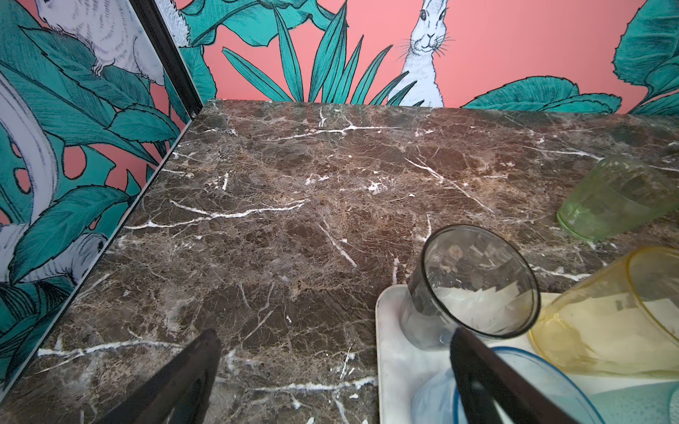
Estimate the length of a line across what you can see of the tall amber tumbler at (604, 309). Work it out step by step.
Actual size ~ 9.6 cm
Endpoints: (604, 268), (604, 374)
Apparent size = 374 - 268 = 106 px
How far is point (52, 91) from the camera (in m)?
0.328
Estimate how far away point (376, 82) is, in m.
0.538
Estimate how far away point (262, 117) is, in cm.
54.0
